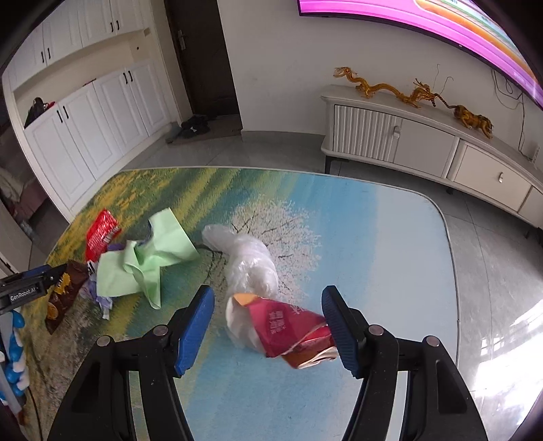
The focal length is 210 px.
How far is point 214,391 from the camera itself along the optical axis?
0.108 metres

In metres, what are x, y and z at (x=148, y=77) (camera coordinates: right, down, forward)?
(-1.181, -1.571, 1.353)

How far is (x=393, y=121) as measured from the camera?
0.633 m

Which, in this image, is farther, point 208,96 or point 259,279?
point 208,96

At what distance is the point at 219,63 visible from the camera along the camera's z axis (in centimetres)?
140.7

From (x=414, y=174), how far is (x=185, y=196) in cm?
97.0

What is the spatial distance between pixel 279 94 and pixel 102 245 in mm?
1189

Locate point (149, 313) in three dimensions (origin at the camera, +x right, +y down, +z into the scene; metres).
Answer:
(-0.101, 0.066, 0.150)

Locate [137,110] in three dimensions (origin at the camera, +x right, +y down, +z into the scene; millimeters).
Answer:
(-1248, -1213, 1441)

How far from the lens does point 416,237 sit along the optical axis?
0.519 feet

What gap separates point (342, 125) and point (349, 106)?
0.096m

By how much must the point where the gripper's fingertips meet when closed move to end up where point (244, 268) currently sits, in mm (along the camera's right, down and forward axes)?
(-16, -16, 1)

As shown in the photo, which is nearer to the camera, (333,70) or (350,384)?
(350,384)

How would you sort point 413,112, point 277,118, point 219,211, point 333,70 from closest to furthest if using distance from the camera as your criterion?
point 219,211 < point 413,112 < point 333,70 < point 277,118

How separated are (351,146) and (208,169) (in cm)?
76.6

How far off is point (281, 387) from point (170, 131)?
7.791 ft

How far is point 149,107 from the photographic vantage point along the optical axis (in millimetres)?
1548

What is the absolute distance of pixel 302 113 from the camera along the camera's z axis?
104.9 cm

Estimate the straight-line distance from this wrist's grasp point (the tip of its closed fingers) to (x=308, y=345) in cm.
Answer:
4.2

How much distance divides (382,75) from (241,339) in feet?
3.775

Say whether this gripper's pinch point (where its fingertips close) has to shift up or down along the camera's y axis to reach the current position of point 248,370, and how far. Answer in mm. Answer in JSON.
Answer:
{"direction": "down", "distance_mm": 51}

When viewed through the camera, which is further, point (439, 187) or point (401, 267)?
point (439, 187)

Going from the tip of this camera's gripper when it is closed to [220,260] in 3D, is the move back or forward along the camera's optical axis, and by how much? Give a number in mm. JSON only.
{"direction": "forward", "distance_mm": 47}

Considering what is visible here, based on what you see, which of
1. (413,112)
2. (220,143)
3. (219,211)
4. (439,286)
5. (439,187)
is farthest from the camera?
(220,143)

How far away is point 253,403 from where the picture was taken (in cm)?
10.1

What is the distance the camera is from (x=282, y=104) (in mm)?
1053

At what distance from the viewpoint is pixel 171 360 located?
0.060 metres
